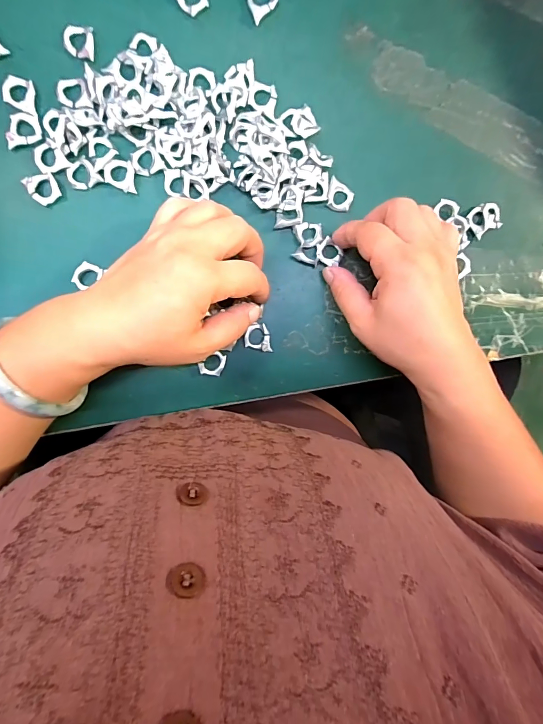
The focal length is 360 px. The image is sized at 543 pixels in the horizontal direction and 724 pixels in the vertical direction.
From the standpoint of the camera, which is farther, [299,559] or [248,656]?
[299,559]

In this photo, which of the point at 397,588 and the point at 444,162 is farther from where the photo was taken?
the point at 444,162

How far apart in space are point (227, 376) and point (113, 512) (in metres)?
0.14

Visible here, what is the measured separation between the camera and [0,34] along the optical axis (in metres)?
0.24

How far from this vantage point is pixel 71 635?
0.13 m

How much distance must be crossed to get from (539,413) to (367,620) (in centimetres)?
135.7

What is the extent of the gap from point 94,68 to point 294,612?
33.7 centimetres

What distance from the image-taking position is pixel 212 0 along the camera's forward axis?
0.827 ft

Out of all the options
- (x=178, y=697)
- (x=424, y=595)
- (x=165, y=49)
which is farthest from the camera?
(x=165, y=49)

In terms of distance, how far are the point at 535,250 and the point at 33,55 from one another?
1.298ft

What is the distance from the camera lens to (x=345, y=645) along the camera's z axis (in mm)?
140

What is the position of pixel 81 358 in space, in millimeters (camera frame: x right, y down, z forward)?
(-107, -2, 205)

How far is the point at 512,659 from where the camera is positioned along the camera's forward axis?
144 mm

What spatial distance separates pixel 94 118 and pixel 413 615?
1.109 feet

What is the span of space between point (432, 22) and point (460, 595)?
0.37m

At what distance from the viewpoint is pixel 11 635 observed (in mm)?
125

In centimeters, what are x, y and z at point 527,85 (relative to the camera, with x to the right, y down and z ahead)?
(19.7, -21.3, 28.1)

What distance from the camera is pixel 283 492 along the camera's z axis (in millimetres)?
183

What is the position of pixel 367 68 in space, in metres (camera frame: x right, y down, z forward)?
(0.071, -0.216, 0.269)

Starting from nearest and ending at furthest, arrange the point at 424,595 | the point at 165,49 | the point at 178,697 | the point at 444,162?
the point at 178,697 → the point at 424,595 → the point at 165,49 → the point at 444,162

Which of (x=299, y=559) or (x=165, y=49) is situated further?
(x=165, y=49)

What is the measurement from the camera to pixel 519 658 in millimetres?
144

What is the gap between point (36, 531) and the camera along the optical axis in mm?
151
